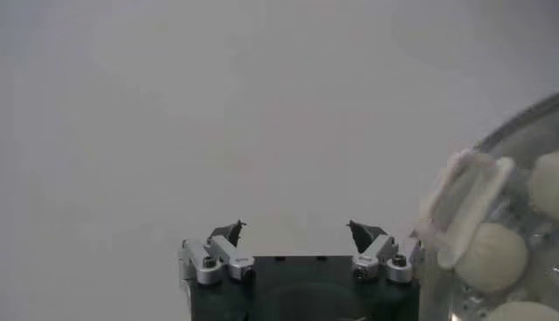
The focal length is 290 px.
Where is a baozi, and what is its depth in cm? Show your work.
Position in the image: (489, 256)
Edges: (476, 289), (512, 230)
Size in pixels = √((512 − 476)² + (289 − 230)²) = 69 px
Actual size ≈ 7.5 cm
Depth = focal length × actual size ÷ size in pixels = 290 × 7.5 ÷ 69 = 31.5 cm
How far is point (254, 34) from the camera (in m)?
0.589
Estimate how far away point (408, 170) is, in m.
0.563
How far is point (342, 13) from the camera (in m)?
0.616
